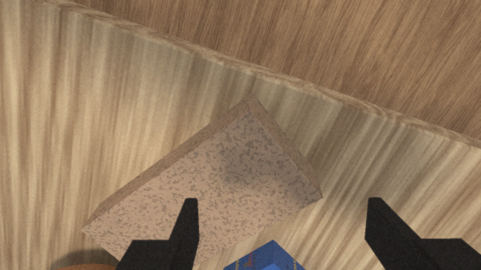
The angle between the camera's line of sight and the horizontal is 63 deg.
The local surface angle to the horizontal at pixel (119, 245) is 0 deg.
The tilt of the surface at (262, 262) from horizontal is 90 deg.
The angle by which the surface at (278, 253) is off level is 90 deg.
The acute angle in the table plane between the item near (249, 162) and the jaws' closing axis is 38 deg.
